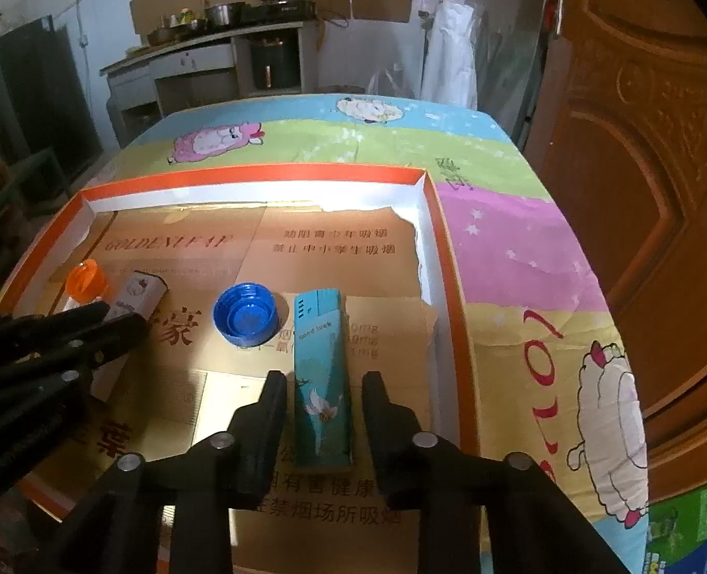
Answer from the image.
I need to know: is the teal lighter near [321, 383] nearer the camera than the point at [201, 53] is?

Yes

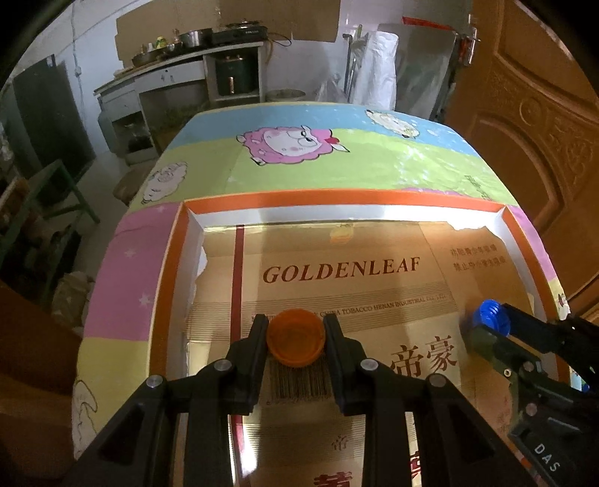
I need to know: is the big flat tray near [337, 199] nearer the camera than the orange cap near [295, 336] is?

No

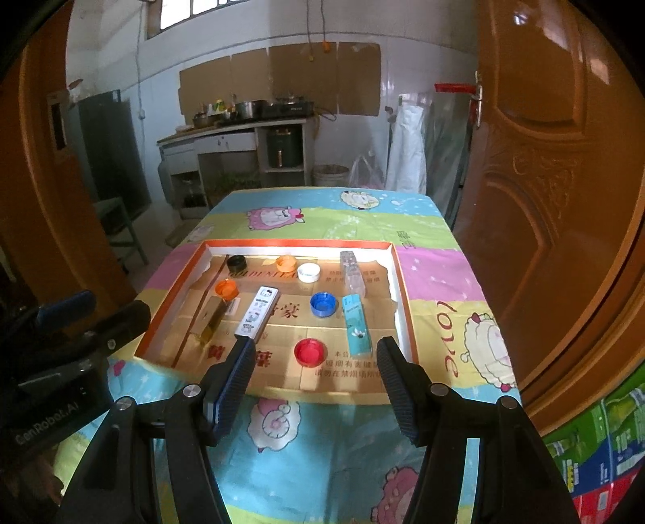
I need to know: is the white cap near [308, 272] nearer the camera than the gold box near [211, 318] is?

No

